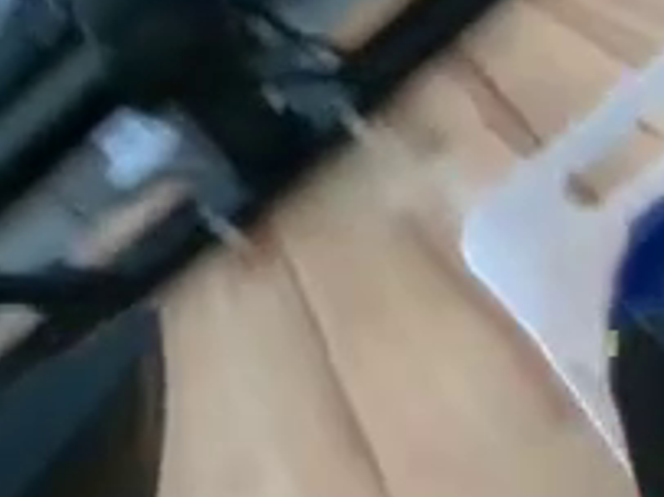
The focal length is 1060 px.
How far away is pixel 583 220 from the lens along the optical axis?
408mm

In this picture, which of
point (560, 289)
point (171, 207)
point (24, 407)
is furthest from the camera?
point (171, 207)

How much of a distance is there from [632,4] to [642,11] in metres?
0.012

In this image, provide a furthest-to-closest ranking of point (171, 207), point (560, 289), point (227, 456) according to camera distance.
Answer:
1. point (171, 207)
2. point (227, 456)
3. point (560, 289)

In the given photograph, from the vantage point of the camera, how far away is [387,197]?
599mm

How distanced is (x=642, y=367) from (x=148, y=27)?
0.575 metres

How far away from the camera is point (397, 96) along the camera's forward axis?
0.683 meters

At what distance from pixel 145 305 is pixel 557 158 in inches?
14.71

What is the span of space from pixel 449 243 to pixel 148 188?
374 millimetres

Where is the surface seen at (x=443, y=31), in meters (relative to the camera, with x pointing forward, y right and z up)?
(0.681, 0.072, 0.142)

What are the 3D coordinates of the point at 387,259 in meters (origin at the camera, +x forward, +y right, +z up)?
(0.556, 0.029, -0.005)

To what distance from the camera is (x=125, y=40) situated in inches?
25.30

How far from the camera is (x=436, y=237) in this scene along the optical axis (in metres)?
0.541

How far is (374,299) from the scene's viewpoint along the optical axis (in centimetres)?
54.2

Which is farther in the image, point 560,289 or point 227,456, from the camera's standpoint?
point 227,456

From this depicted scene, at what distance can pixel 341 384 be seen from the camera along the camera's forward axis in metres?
0.509

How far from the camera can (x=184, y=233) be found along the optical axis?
27.77 inches

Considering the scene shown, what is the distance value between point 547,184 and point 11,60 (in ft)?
2.837

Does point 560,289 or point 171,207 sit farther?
point 171,207

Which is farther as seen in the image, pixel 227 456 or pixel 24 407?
pixel 227 456

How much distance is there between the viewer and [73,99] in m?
1.003

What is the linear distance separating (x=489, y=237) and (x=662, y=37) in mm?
200

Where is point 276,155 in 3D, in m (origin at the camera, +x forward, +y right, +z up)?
(0.690, -0.037, 0.062)
